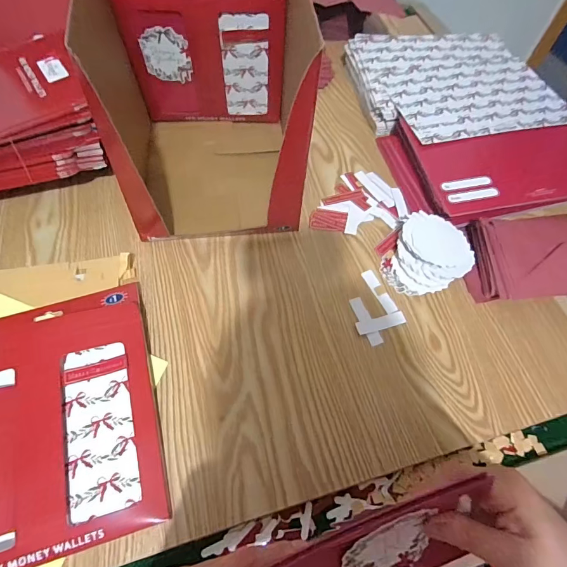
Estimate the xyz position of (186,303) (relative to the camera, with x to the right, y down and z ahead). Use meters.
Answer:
(-0.111, 0.022, 0.418)

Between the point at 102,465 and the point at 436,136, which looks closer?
the point at 102,465

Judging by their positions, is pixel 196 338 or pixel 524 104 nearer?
pixel 196 338

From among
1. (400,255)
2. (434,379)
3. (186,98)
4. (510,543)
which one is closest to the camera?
(510,543)

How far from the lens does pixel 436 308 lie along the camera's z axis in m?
0.428

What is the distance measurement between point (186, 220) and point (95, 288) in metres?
0.132

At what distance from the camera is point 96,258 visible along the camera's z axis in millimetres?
439

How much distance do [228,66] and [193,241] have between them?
0.227 metres

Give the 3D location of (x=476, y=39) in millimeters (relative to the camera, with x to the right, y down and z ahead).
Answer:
(318, -402, 581)

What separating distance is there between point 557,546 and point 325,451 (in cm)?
18.0

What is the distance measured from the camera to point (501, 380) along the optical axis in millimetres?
390

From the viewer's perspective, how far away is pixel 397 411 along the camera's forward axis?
1.224ft

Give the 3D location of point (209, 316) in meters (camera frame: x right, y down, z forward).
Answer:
(-0.083, 0.036, 0.413)

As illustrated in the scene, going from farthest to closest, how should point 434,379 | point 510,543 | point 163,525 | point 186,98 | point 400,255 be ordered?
point 186,98, point 400,255, point 434,379, point 163,525, point 510,543

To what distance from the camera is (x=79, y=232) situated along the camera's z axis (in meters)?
0.455

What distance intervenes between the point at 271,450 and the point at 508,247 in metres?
0.340

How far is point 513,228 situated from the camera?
16.76 inches

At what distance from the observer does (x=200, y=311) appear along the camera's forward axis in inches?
16.34

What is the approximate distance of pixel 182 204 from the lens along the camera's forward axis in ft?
1.544

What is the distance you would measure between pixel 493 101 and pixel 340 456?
1.698 ft

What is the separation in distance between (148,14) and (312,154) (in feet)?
0.844

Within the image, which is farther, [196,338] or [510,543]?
[196,338]

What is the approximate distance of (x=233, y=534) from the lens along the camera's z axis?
333 millimetres
